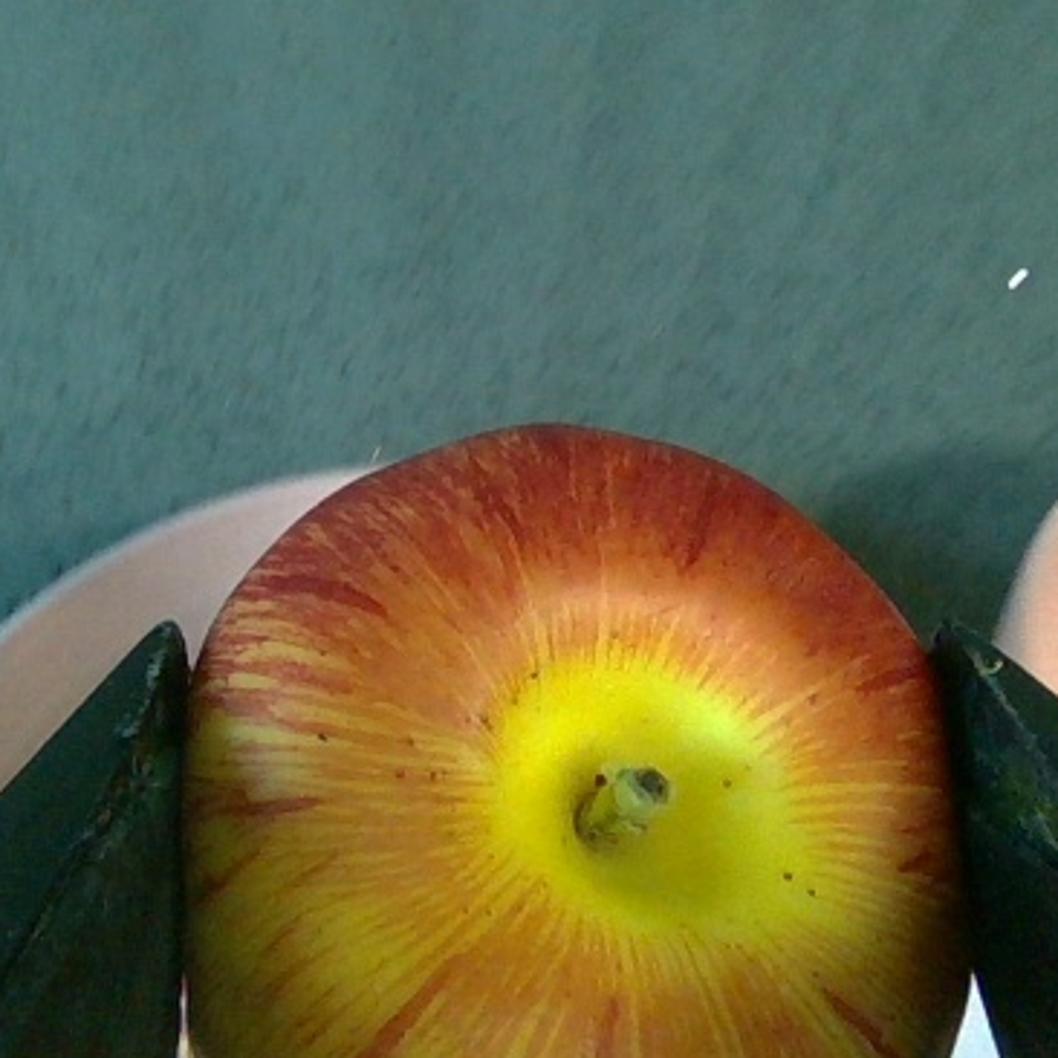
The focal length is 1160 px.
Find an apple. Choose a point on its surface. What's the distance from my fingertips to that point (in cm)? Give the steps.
Where the fingertips would meet: at (534, 642), depth ≈ 10.2 cm
Apple: at (565, 773), depth ≈ 8.5 cm
Forward = object depth − fingertip depth = 8.5 − 10.2 = -1.7 cm
Right of the fingertips ≈ 0.1 cm
Down from the fingertips ≈ 0.6 cm
Total distance = √(forward² + right² + down²) = √((-1.7)² + 0.1² + 0.6²) = 1.8 cm
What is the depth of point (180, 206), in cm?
31.5
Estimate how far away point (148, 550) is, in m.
0.214
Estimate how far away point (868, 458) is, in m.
0.271
